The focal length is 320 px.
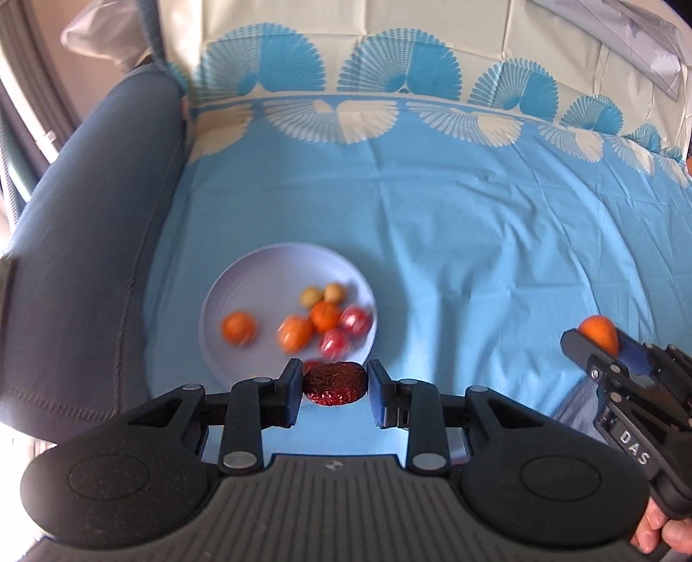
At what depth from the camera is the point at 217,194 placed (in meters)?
0.47

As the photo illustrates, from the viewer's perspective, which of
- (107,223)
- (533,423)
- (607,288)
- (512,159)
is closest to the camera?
(533,423)

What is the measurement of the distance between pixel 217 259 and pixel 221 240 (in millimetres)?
33

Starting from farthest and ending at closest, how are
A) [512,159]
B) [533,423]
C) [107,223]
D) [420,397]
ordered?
[512,159] > [107,223] > [420,397] > [533,423]

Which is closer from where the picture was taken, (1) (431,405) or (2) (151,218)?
(1) (431,405)

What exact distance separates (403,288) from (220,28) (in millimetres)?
566

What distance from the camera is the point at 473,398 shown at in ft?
0.29

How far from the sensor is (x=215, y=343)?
1.096ft

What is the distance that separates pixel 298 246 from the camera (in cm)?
39.1

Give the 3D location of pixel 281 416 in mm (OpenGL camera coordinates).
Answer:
(-18, -42, -99)

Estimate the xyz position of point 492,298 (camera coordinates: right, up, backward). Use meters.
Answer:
(0.201, -0.012, -0.381)

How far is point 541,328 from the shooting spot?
36.0 cm

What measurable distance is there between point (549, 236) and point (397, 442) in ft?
1.31

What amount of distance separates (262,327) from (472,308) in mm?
255

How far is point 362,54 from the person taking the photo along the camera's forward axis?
1.664 ft

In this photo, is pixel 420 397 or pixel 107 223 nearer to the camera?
pixel 420 397

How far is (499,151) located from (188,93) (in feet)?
2.04

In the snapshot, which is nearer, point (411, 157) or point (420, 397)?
point (420, 397)

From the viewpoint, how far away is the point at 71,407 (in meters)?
0.20

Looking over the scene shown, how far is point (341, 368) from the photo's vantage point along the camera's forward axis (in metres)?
0.14

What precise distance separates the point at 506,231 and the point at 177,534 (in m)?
0.51

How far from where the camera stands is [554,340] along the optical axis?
35.0 centimetres

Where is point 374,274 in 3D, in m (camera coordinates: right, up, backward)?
(0.047, 0.019, -0.404)
